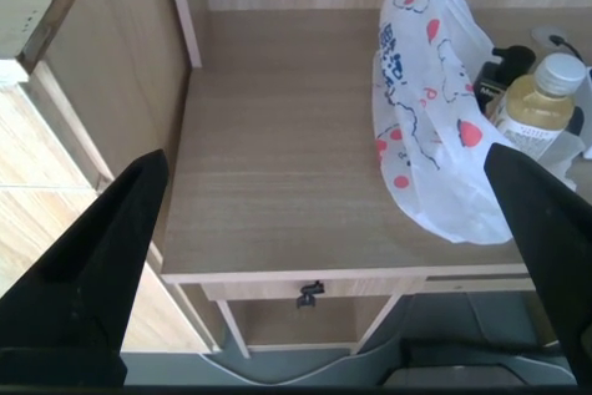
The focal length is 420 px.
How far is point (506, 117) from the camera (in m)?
0.420
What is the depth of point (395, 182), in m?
0.464
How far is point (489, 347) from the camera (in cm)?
106.9
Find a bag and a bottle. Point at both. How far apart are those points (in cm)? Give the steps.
Bag: at (438, 135), depth ≈ 43.5 cm
Bottle: at (531, 116), depth ≈ 40.2 cm
Difference in the image plane ≈ 8.0 cm
Depth difference = 43.5 - 40.2 = 3.3 cm
Distance = √(difference in the image plane² + depth difference²) = √(8.0² + 3.3²) = 8.7 cm
